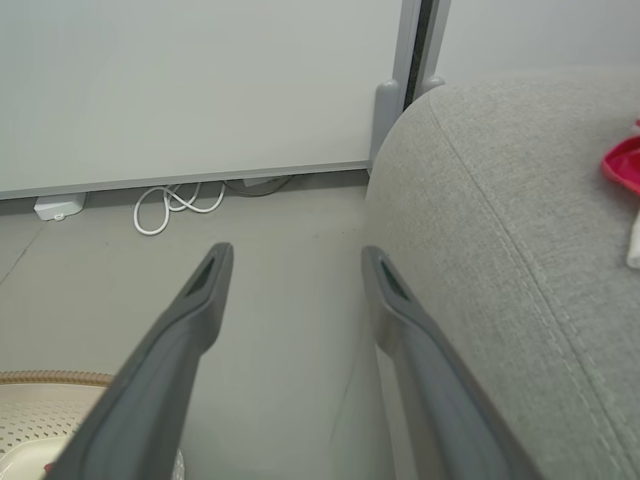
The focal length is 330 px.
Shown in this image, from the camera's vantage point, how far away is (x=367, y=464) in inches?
15.38

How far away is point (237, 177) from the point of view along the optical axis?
68.5 centimetres

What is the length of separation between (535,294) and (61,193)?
0.841 metres

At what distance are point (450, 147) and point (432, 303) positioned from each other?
119mm

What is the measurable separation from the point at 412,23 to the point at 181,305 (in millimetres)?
590

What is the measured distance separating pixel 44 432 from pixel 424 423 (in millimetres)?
498

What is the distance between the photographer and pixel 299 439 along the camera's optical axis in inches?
16.08

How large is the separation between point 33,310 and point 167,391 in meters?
0.675

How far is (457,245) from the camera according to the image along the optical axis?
0.202 m

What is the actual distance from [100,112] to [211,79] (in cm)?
21.4

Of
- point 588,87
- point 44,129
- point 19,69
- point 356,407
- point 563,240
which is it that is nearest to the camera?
point 563,240

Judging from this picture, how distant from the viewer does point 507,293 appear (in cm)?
16.5

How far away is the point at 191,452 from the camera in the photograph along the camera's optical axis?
15.52 inches

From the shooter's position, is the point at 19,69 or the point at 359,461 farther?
the point at 19,69

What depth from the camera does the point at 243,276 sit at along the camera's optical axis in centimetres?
58.5

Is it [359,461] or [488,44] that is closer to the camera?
[359,461]

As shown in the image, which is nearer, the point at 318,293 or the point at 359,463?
the point at 359,463

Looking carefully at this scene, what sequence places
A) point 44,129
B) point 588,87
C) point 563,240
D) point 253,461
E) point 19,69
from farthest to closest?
point 44,129 → point 19,69 → point 253,461 → point 588,87 → point 563,240

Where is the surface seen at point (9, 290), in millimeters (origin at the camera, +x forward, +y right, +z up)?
(558, -584, -95)

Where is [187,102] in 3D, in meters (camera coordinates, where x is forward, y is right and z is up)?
(0.556, -0.235, 0.244)

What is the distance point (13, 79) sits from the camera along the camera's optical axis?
488 millimetres

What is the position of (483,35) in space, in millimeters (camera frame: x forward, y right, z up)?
(535, 268, 336)

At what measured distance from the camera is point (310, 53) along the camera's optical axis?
52.3 centimetres
